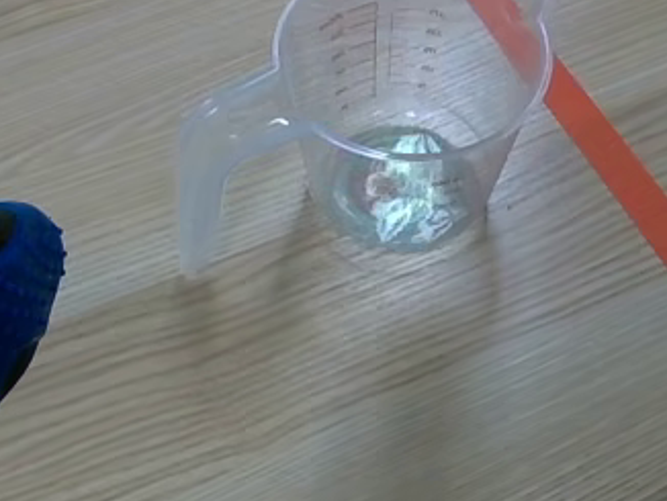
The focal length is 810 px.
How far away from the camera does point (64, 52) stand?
38.7 centimetres

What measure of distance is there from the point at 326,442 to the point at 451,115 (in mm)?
148

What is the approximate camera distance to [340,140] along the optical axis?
0.854ft

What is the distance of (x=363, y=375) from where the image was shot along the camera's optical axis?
1.014 feet

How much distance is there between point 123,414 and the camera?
0.305 m

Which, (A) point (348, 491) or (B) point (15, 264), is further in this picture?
(A) point (348, 491)

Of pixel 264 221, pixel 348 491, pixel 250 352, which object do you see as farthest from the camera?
pixel 264 221

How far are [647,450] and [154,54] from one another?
0.905ft

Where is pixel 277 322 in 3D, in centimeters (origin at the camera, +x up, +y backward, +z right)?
(-2.8, -32.0, -2.2)

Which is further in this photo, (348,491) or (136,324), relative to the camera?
(136,324)

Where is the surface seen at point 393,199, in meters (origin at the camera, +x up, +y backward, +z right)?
(0.019, -0.290, 0.022)

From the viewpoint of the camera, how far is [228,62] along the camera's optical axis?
1.249 ft

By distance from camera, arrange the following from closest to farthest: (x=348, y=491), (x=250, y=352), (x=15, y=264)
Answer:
(x=15, y=264) → (x=348, y=491) → (x=250, y=352)

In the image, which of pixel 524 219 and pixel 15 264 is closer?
pixel 15 264

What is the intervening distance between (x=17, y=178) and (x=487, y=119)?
20.7 cm

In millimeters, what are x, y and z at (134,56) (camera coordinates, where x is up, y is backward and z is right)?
(95, -384, -97)

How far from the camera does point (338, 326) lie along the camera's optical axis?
31.8 cm

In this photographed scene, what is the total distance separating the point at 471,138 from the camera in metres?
0.350

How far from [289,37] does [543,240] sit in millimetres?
134

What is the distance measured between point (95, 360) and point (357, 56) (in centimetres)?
16.0

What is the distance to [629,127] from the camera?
35.6 centimetres

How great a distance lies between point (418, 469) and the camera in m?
0.293

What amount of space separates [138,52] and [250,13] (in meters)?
0.059
